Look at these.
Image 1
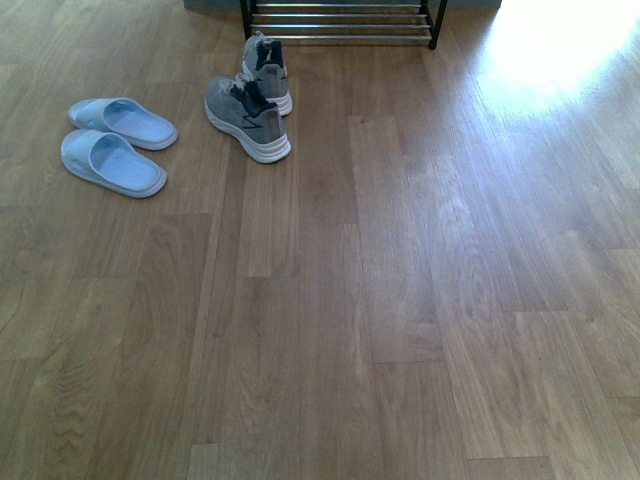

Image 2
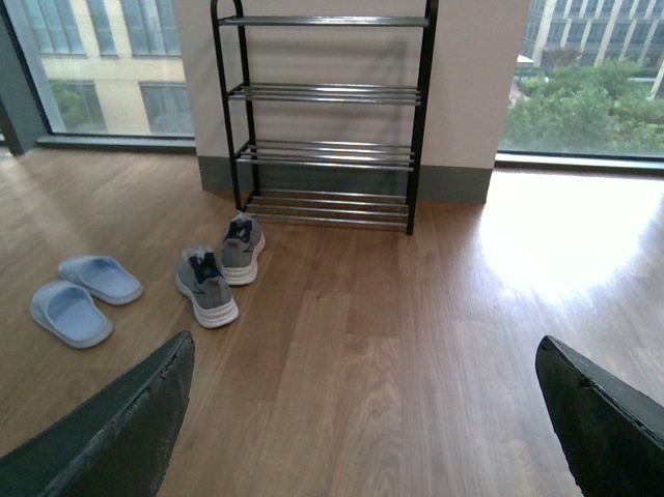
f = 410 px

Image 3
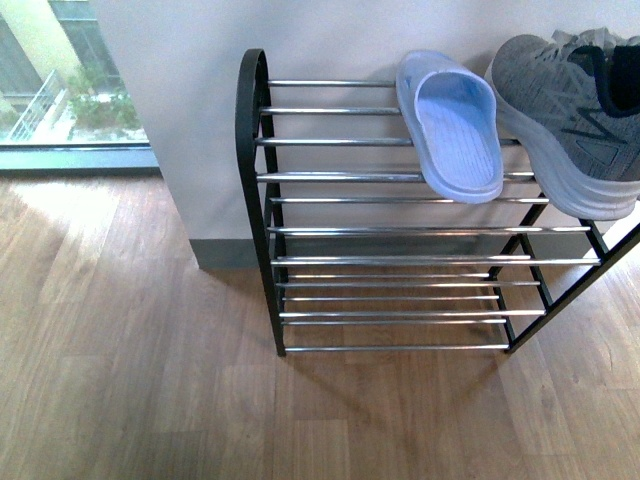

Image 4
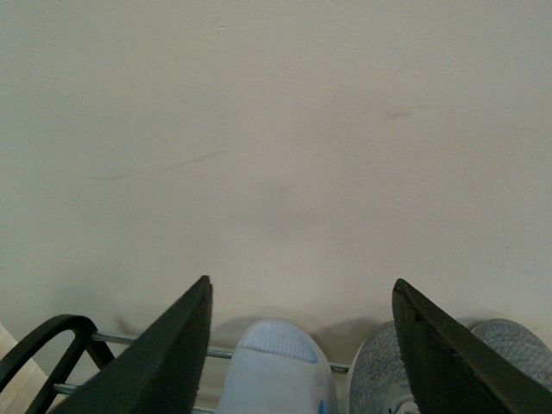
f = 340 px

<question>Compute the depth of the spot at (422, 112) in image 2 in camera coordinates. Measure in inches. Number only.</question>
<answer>40</answer>
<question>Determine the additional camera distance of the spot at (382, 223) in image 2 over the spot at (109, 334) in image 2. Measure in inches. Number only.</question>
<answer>15</answer>
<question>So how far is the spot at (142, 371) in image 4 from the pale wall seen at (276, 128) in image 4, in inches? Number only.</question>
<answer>9</answer>
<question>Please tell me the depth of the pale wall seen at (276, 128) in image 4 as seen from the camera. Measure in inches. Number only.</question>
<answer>10</answer>
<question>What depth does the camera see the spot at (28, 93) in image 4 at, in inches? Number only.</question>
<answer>11</answer>
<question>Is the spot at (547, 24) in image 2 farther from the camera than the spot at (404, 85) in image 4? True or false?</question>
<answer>true</answer>
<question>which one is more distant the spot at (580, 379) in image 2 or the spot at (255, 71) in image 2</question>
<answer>spot at (255, 71) in image 2</answer>
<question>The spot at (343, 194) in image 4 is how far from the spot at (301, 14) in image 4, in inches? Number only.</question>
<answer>5</answer>
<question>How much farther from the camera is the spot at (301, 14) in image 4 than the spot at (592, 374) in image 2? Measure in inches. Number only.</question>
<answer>5</answer>
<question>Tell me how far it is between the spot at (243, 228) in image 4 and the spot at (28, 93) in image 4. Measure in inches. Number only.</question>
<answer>8</answer>
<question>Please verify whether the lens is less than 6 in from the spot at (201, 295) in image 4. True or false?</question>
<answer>true</answer>
